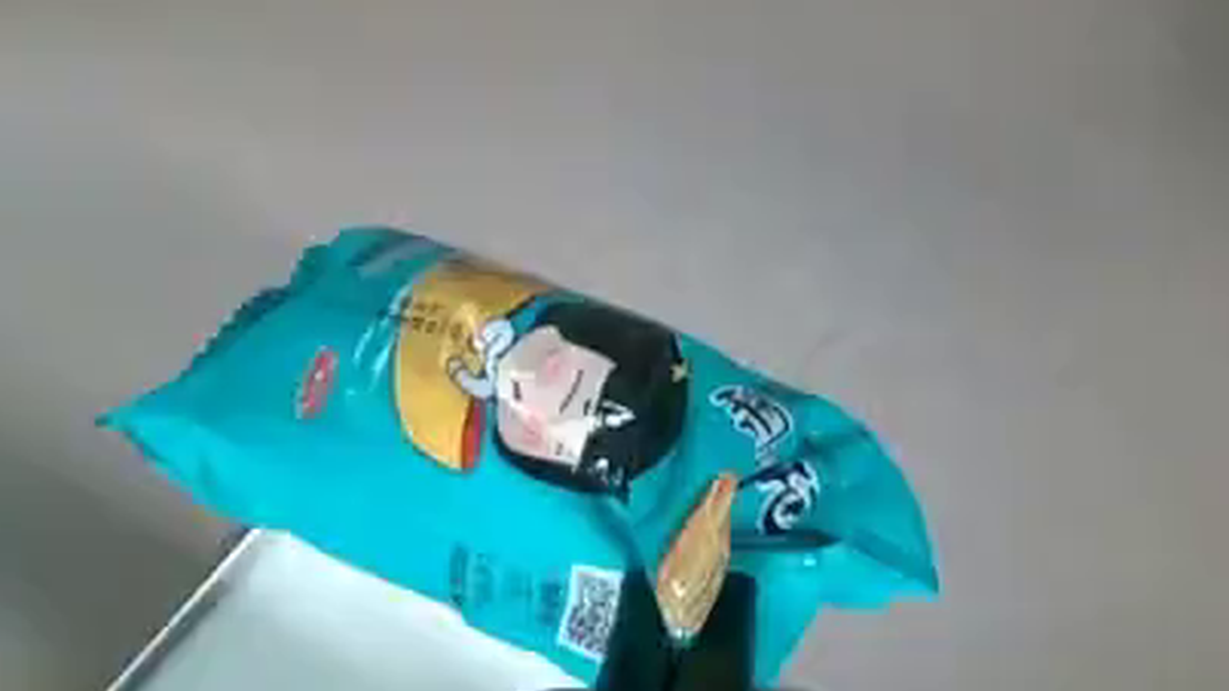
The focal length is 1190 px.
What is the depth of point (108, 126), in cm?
42.9
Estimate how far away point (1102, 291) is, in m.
0.42
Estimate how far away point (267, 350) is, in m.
0.16
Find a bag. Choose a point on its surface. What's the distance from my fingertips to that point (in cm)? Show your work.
Where the fingertips would meet: at (694, 631), depth ≈ 15.6 cm
Bag: at (493, 438), depth ≈ 14.7 cm
Forward = object depth − fingertip depth = 14.7 − 15.6 = -0.9 cm
Right of the fingertips ≈ -2.4 cm
Down from the fingertips ≈ -2.7 cm
Total distance = √(forward² + right² + down²) = √((-0.9)² + (-2.4)² + (-2.7)²) = 3.7 cm
